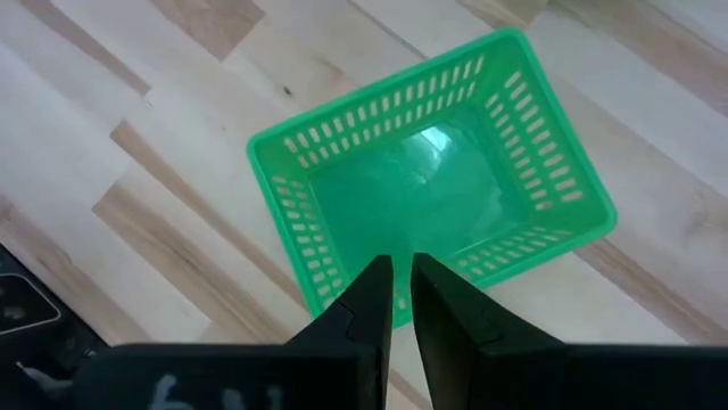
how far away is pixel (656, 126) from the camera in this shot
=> about 236 mm
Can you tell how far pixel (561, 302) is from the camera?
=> about 224 mm
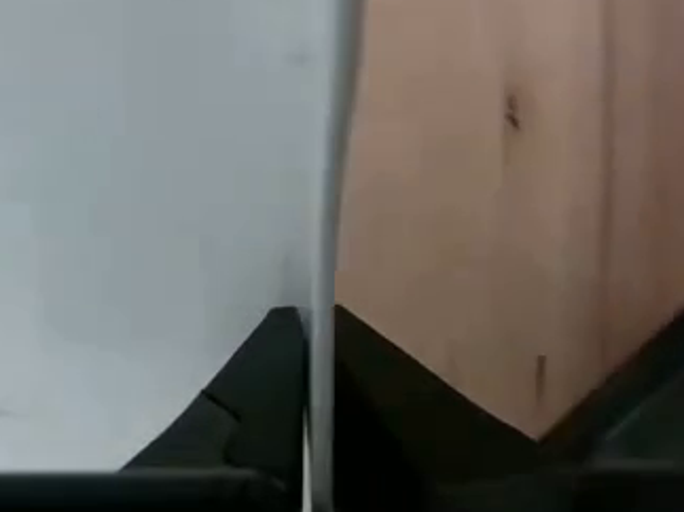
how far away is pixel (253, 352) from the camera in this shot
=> about 87 mm
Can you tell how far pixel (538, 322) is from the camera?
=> about 218 mm
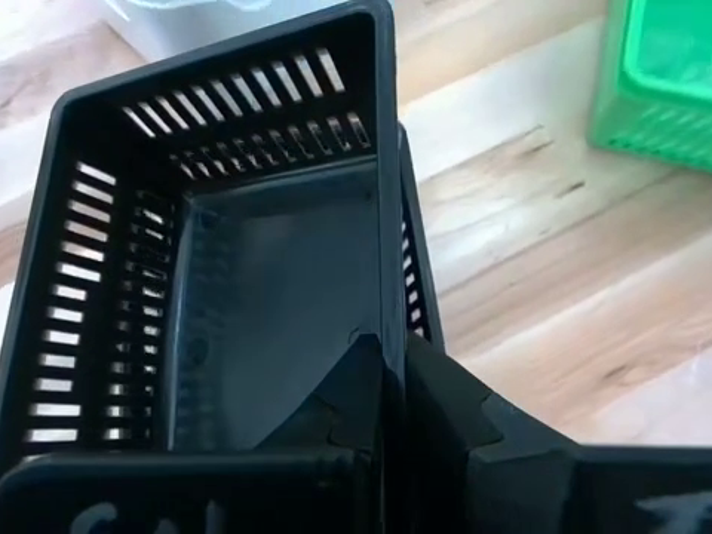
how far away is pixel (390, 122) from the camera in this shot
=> about 112 mm
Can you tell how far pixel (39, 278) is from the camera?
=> about 134 mm
